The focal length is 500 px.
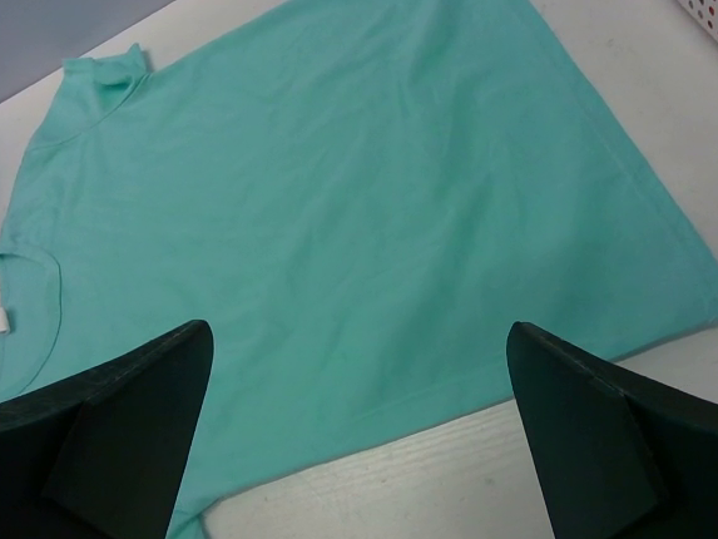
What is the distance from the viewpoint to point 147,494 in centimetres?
10.7

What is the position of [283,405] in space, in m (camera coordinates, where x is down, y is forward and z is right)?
(0.095, 0.346, -0.053)

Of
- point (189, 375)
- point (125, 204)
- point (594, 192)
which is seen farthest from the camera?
point (125, 204)

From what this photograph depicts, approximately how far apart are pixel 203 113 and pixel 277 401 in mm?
302

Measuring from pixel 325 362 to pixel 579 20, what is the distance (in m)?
0.322

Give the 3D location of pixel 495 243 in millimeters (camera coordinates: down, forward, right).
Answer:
(-17, 333, 92)

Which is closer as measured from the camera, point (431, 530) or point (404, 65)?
point (431, 530)

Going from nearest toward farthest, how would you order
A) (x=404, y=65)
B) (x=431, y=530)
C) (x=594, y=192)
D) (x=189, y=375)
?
1. (x=189, y=375)
2. (x=431, y=530)
3. (x=594, y=192)
4. (x=404, y=65)

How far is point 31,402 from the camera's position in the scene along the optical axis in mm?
86

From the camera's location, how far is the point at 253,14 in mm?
522

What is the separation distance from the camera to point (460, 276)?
0.333m

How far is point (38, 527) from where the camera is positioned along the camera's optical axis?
0.072 metres

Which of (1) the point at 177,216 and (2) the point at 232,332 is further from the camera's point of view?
(1) the point at 177,216

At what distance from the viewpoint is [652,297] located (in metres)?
0.287

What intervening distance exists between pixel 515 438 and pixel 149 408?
23.6cm

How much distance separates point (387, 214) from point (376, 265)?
1.59 inches

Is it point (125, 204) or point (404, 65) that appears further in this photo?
point (125, 204)

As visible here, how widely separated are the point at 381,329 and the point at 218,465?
0.491 ft

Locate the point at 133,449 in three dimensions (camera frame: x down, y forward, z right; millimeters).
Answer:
(37, 101, -46)

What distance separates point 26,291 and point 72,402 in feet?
1.621

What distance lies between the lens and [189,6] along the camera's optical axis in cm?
57.2

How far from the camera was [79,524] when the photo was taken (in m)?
0.083

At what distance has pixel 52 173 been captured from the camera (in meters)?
0.547
